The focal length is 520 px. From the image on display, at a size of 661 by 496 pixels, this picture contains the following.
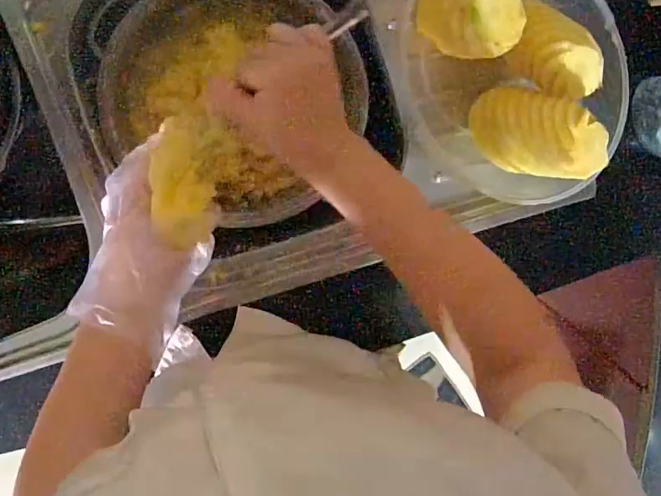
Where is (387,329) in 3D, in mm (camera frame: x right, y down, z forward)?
(57, 78, 508)

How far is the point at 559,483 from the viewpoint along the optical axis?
213mm

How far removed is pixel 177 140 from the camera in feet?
1.258

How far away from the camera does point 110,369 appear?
32.6cm

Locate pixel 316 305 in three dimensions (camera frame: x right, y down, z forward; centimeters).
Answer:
(-1.3, 5.6, 50.5)

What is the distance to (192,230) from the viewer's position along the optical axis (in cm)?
37.6

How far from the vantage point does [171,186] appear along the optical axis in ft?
1.197

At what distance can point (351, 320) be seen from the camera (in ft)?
1.653

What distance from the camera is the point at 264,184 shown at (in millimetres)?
583

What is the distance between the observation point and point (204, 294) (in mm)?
485

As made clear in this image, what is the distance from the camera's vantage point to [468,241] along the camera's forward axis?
394 millimetres
